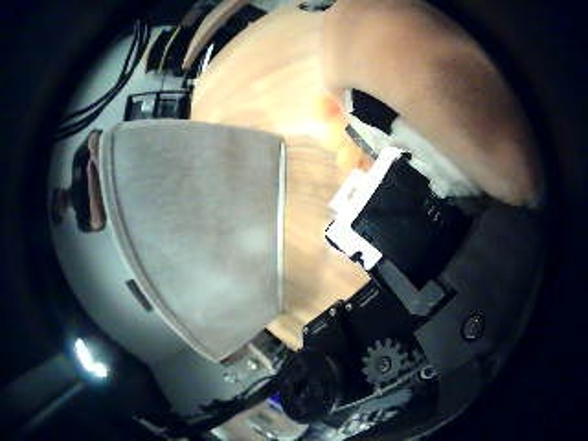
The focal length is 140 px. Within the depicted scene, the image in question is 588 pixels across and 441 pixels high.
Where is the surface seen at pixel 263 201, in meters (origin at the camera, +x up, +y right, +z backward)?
(0.016, -0.029, -0.140)

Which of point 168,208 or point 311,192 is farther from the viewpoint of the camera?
point 311,192

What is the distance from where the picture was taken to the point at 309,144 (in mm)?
123

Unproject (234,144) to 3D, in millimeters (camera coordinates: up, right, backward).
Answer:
(57, -46, -98)

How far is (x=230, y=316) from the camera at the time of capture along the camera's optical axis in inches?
5.60

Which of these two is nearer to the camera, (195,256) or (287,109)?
(195,256)

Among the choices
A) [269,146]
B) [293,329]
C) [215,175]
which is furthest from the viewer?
[293,329]

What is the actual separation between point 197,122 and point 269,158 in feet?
0.236

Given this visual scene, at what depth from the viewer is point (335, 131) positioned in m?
0.105

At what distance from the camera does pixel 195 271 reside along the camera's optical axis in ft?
0.322

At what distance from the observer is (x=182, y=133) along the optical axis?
6.6cm

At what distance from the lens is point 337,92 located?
0.091 meters

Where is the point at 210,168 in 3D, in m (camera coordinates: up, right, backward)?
(0.035, -0.060, -0.089)

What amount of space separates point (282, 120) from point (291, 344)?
46.5cm

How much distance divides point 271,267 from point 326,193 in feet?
0.396

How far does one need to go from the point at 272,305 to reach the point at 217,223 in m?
0.188

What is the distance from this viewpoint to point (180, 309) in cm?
8.9

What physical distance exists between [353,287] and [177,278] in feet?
0.546

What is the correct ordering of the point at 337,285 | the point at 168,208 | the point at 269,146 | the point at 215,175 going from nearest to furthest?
the point at 168,208 < the point at 215,175 < the point at 269,146 < the point at 337,285

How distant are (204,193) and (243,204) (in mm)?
37

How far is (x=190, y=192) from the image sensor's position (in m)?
0.083

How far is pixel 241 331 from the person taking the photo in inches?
6.57

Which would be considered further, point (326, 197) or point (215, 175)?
point (326, 197)
